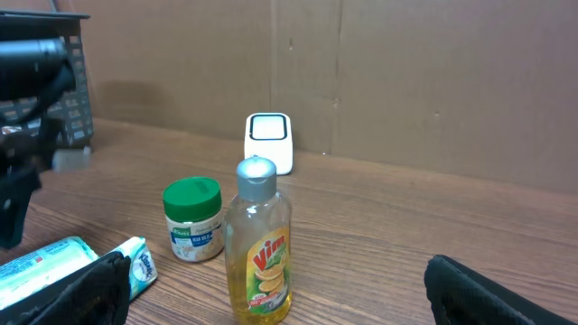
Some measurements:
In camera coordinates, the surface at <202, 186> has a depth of 0.352 m.
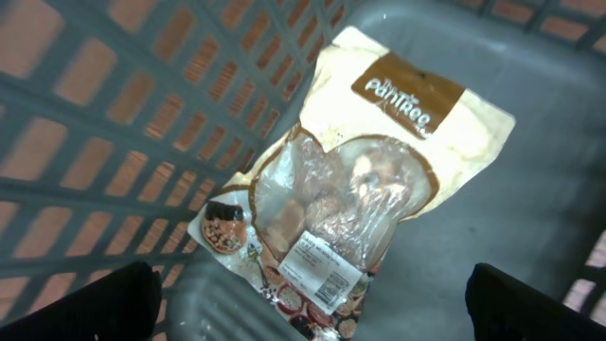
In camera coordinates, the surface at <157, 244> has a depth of 0.209 m.
